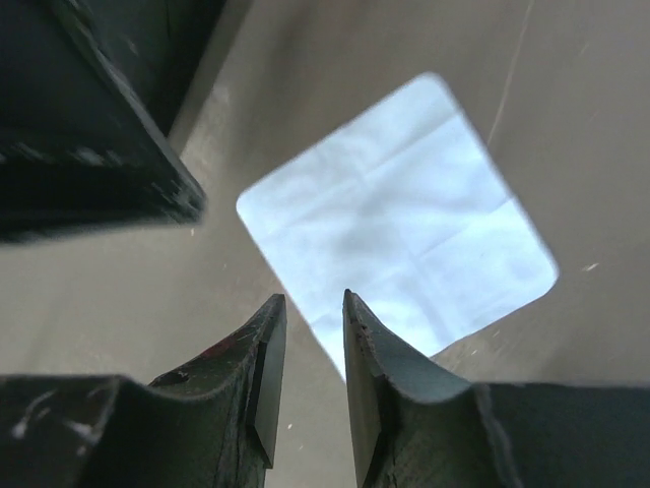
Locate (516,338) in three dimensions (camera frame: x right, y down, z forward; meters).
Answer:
(0.109, 0.051, 0.224)

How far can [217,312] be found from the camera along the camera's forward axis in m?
0.25

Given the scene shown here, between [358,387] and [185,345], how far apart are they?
7.45 inches

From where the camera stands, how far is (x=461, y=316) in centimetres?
22.7

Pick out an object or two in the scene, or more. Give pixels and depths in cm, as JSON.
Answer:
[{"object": "cloth", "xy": [406, 234], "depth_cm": 22.6}]

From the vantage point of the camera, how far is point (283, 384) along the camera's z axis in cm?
24.8

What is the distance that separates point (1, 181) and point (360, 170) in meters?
0.16

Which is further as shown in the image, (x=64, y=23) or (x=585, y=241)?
(x=585, y=241)

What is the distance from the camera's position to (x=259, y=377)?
0.270 feet

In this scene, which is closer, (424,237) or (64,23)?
(64,23)

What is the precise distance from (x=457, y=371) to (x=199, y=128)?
208 mm

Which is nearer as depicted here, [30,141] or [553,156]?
[30,141]

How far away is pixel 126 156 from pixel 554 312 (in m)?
0.22

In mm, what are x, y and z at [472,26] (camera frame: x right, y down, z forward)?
(78, -116, 207)

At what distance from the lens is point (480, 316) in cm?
22.6

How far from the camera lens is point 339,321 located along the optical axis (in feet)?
0.78

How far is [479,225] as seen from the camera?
219mm

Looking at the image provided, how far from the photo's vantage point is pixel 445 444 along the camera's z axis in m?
0.04
